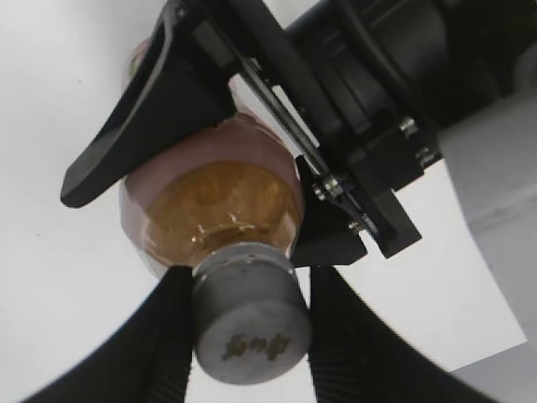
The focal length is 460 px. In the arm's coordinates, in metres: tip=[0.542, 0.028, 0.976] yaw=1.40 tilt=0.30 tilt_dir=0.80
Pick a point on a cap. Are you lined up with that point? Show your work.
Cap: at (252, 321)
Spot straight below the gripper: (253, 303)
Gap right in the image ≈ -0.004 m
Gap up in the image ≈ 0.010 m (measured parallel to the ground, though from here the point appears below the landing spot)
Image right, in the arm's axes = (cos(yaw), sin(yaw)) = (cos(1.40), sin(1.40)) = (0.170, 0.985)
Image up, in the arm's axes = (-sin(yaw), cos(yaw)) = (-0.985, 0.170)
Move = gap right × image right + gap up × image up = -0.004 × (0.170, 0.985) + 0.010 × (-0.985, 0.170) = (-0.011, -0.002) m
Target = tip + move = (0.542, 0.028) + (-0.011, -0.002) = (0.531, 0.026) m
Length of the move = √((-0.011)² + (-0.002)²) = 0.011 m
Lined up (within 0.02 m)? 0.011 < 0.02, so yes
